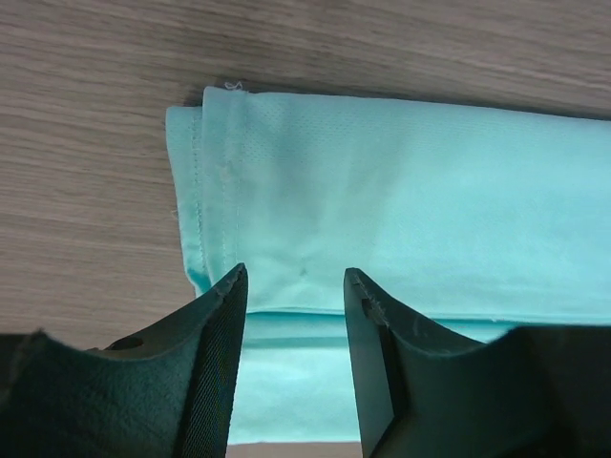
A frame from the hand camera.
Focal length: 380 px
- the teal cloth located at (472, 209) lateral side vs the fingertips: right
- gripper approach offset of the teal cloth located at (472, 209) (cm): 3.9
